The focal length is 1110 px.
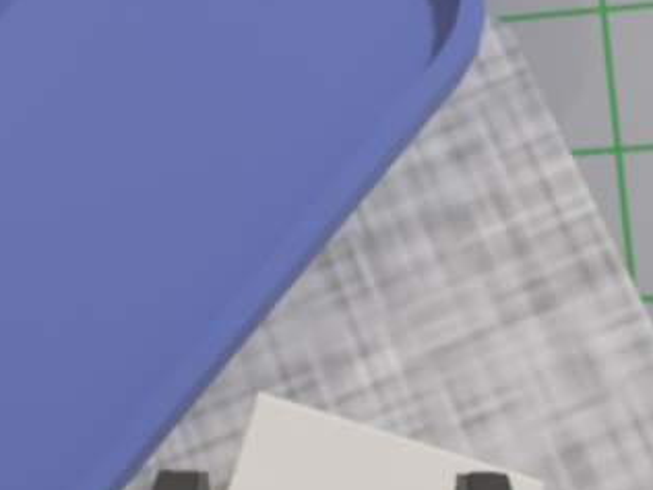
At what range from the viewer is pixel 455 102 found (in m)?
0.370

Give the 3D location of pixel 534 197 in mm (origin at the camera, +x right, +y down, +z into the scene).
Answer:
(67, -16, 360)

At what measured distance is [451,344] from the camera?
0.355 meters

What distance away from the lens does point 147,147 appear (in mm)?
382

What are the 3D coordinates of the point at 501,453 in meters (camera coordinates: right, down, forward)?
(0.054, 0.064, 0.346)

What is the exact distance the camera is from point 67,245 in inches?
14.96

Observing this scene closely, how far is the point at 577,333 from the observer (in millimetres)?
350

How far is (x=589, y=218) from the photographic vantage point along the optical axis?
35.6cm

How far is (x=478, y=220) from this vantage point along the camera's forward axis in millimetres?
362

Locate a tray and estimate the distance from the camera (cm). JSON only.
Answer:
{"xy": [69, 176], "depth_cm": 38.5}

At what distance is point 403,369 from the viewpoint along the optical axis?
0.356 metres
